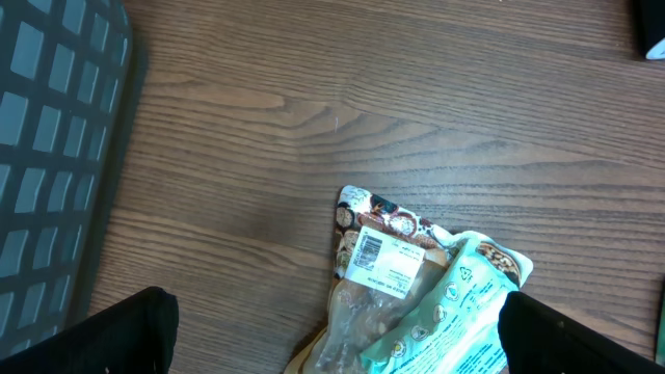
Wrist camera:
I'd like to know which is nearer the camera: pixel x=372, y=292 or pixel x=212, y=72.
Pixel x=372, y=292
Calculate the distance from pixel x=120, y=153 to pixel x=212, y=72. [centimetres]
10.6 centimeters
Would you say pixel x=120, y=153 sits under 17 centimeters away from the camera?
No
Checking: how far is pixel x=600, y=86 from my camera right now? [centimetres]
27.5 centimeters
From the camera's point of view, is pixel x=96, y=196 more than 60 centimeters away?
No
